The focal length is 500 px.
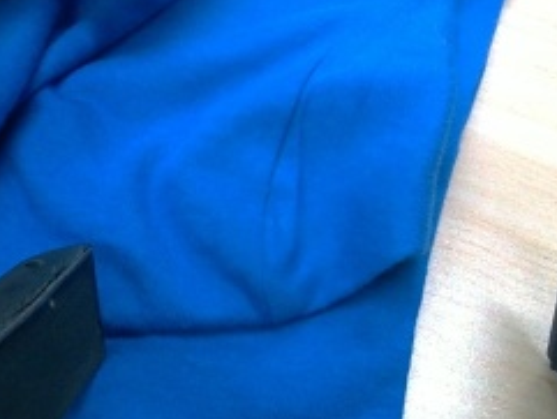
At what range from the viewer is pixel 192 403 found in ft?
0.262

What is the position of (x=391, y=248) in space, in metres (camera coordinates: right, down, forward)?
(0.021, 0.007, 0.091)

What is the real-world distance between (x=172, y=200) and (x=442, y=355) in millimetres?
62

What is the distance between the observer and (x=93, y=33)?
0.121 metres

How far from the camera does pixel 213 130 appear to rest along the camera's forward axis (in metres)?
0.105

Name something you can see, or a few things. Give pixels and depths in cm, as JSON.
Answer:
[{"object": "blue cloth", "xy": [195, 128], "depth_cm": 10.6}]

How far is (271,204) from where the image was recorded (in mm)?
96

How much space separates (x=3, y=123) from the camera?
10.4 cm

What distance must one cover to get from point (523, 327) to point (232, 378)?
0.207 feet

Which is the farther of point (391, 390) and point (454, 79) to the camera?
point (454, 79)

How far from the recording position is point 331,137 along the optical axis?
0.340 ft

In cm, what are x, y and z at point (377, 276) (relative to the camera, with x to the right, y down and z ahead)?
(1.8, 1.2, 9.0)

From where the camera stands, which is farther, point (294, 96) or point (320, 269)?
point (294, 96)

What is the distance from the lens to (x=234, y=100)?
11.1 centimetres

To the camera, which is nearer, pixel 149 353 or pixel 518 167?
pixel 149 353

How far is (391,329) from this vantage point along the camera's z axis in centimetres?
8.9

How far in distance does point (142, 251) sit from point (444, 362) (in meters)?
0.063

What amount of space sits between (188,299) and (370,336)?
3.2 centimetres
